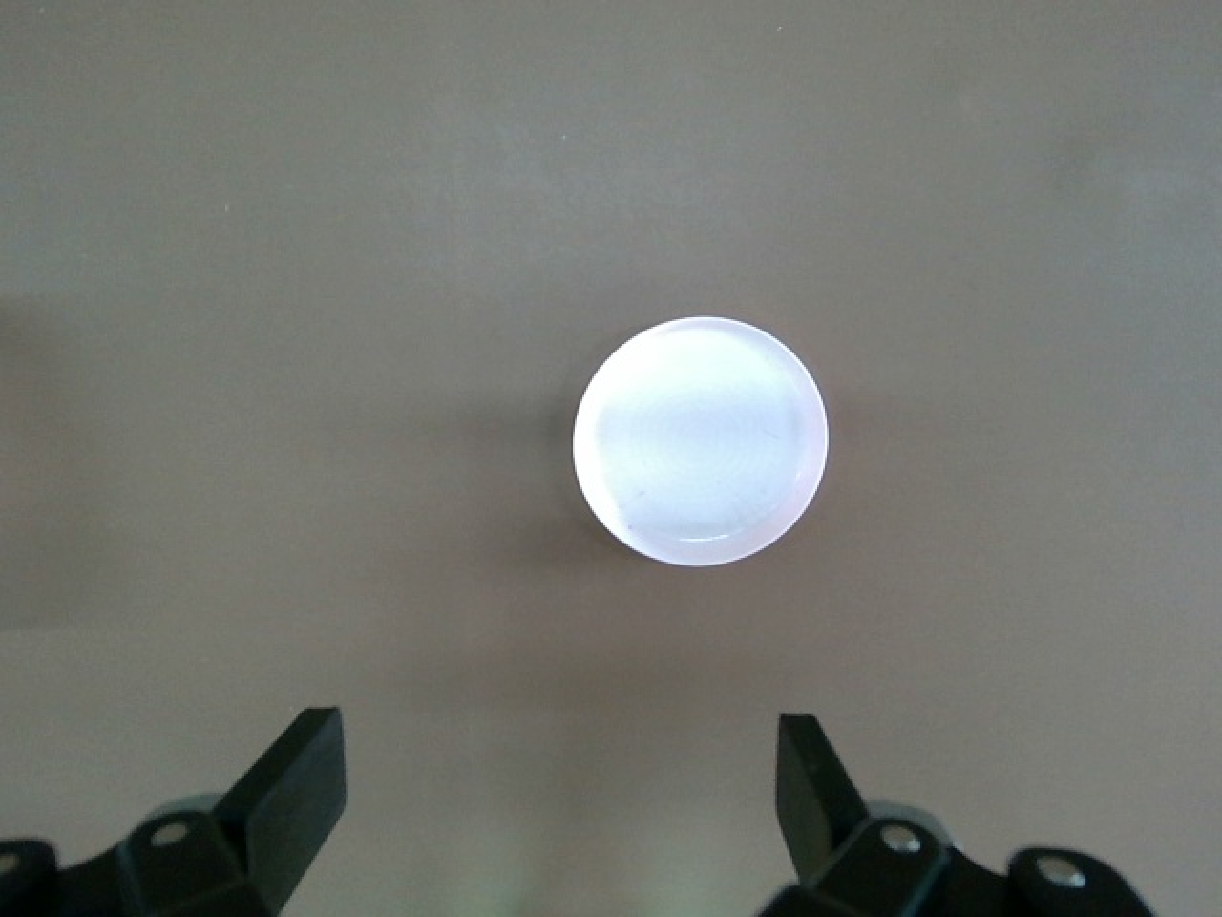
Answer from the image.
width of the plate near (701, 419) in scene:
0.186 m.
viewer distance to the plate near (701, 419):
0.549 m.
